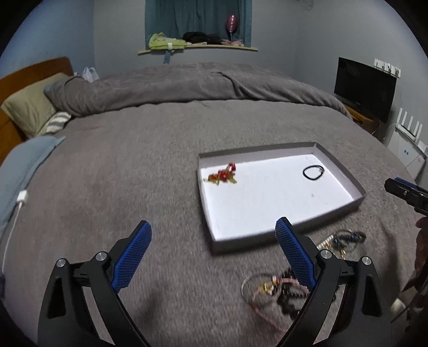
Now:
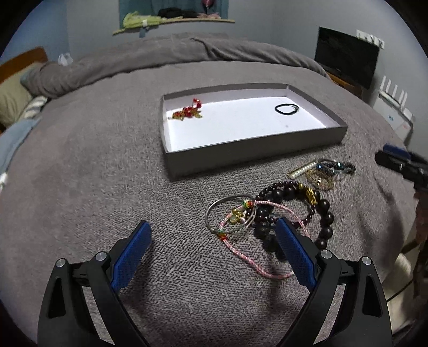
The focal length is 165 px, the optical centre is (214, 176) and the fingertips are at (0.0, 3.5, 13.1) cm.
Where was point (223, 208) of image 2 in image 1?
[255, 282]
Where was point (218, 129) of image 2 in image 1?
[252, 199]
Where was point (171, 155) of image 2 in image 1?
[218, 241]
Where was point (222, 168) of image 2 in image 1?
[256, 246]
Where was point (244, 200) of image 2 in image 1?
[272, 276]
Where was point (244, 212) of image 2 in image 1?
[272, 287]
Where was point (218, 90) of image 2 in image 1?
[250, 151]
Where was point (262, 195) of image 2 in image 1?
[287, 273]
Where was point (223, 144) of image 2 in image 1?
[261, 234]
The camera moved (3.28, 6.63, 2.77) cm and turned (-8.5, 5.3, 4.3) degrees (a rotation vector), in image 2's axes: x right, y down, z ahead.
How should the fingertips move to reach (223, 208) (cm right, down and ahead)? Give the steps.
In image 1: (255, 282)
Lens distortion: too large to triangulate
Estimated depth ≈ 15.2 cm
Right of the camera ≈ 0.9 cm
Down from the camera ≈ 3.1 cm
Offset = (right, down, depth) - fingertips = (0.9, 3.1, 15.2) - (0.0, 3.5, 13.1) = (0.9, -0.4, 2.1) cm
Would the fingertips close on that exact spot? no
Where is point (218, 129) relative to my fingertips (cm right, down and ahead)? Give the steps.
In image 1: (252, 199)
Lens distortion: small
Corrected for the turn = (252, 199) rotated by (8.5, -5.3, -4.3) degrees = (237, 172)
Parallax in y = 172 - 129 = 43 px
Pixels from centre = 172 - 176 = -4 px
Depth = (focal length · move down - pixels from centre · move ahead) / parallax = (165 · 6.63 - (-4) · 2.77) / 43 = (1093.95 - (-11.08)) / 43 = 1105.03 / 43 = 25.7 cm
Right of the camera ≈ 0.7 cm
Down from the camera ≈ -7.5 cm
Offset = (right, down, depth) - fingertips = (0.7, -7.5, 25.7) - (0.0, 3.5, 13.1) = (0.7, -11.0, 12.6) cm
Would the fingertips close on that exact spot? no
